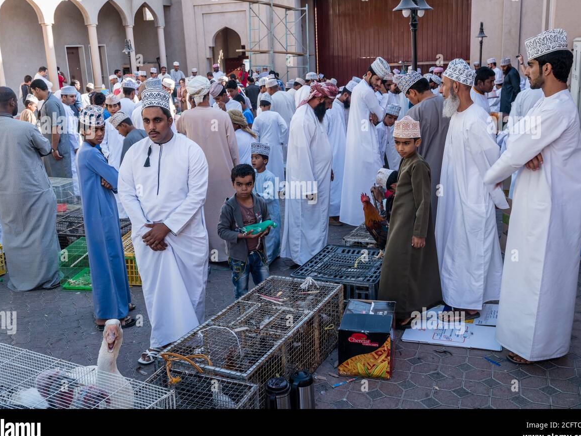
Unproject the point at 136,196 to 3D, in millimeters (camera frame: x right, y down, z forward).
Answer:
(-1078, -151, 3940)

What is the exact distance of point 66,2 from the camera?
69.9ft

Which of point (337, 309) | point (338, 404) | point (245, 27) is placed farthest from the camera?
point (245, 27)

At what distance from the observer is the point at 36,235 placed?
5.64 meters

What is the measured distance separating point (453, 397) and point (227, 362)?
140cm

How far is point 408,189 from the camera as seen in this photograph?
415 cm

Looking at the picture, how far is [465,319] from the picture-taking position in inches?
176

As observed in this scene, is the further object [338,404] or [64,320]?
[64,320]

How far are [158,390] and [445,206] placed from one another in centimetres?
261

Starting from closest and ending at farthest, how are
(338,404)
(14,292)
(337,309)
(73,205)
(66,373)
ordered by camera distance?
(66,373) → (338,404) → (337,309) → (14,292) → (73,205)

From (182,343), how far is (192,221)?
895 mm

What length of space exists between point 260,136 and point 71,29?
17.3m

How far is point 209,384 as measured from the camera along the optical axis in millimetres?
3092

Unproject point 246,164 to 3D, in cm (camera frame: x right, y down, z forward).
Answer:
(-34, -41, 440)

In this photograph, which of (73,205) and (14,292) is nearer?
(14,292)

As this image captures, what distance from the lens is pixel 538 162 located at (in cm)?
348

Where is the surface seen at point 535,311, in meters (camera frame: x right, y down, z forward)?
(1.55, 0.59, 3.56)

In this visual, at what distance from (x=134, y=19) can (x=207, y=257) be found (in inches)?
933

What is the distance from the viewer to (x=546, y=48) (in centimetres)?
343

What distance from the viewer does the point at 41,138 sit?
5494 millimetres

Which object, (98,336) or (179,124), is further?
(179,124)

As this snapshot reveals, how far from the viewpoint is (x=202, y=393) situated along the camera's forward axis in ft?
10.1

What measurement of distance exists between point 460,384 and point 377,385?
52 cm
